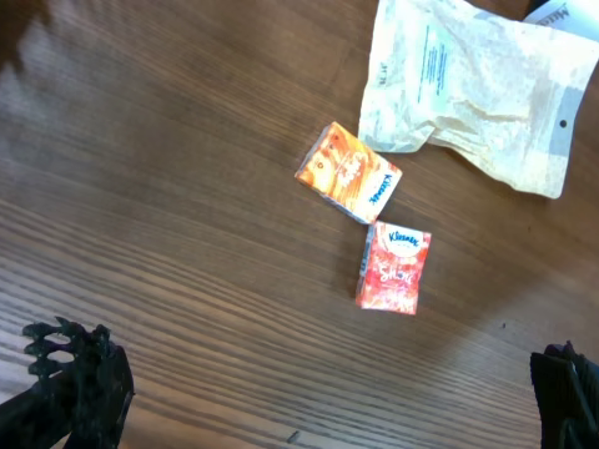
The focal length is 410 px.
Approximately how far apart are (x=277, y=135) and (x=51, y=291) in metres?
0.201

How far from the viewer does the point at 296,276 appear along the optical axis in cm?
34.6

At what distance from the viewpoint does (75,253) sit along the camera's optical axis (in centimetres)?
30.4

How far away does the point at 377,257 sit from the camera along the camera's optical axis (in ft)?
1.094

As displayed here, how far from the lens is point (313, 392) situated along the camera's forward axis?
0.356 m

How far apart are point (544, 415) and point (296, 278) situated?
265mm

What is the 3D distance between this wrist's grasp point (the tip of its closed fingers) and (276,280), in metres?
0.248

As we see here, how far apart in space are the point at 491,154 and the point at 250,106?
0.223 m

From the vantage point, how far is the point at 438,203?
1.234ft

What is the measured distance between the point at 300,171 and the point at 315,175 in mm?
12

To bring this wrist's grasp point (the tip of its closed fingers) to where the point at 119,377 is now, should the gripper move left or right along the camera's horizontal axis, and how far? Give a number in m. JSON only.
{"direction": "left", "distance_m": 0.048}

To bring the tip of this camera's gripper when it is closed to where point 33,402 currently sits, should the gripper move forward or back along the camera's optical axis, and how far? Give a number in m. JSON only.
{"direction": "back", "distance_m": 0.023}

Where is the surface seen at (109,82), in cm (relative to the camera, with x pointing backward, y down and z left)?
(-30.3, -10.2, 13.6)

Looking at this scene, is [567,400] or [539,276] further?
[539,276]

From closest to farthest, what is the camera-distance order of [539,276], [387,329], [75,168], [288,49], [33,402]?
1. [33,402]
2. [75,168]
3. [288,49]
4. [387,329]
5. [539,276]

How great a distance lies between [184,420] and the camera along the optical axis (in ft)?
1.082

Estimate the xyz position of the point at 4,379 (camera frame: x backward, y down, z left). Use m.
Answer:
(-0.299, 0.108, 0.204)

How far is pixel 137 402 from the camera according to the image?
1.052 ft

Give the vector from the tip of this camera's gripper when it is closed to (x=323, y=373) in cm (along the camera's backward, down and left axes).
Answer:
(-26.2, 9.8, -1.4)

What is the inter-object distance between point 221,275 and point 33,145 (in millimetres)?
158

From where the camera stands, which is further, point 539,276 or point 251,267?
point 539,276

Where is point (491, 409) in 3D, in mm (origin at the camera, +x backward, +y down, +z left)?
(-407, 196, -202)

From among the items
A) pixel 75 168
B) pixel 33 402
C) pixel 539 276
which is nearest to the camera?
pixel 33 402

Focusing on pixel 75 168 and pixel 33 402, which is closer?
pixel 33 402

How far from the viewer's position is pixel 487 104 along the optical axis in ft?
1.150

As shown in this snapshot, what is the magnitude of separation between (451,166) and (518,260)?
128mm

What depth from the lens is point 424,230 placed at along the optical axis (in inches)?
14.71
